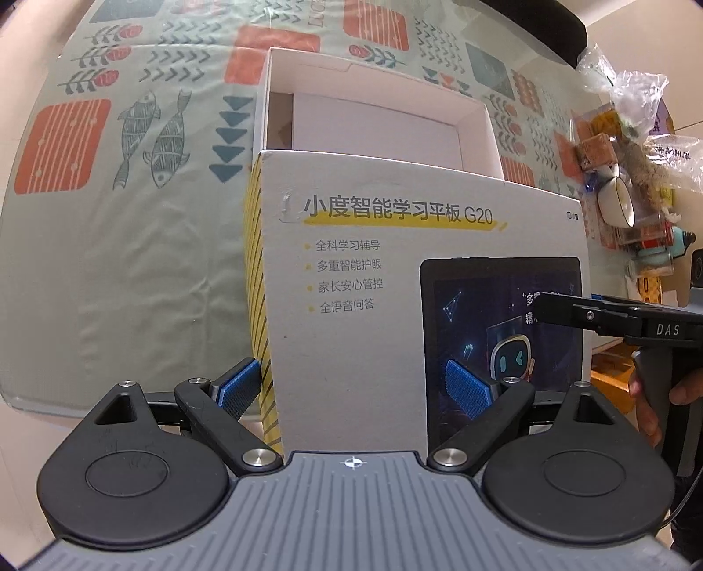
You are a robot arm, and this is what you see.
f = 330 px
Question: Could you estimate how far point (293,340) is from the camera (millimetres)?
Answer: 122

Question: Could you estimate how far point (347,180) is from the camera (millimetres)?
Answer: 132

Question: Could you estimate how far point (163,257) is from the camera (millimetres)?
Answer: 239

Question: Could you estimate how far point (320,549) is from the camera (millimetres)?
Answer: 37

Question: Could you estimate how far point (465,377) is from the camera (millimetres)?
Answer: 117

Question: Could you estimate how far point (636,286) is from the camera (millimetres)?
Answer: 595

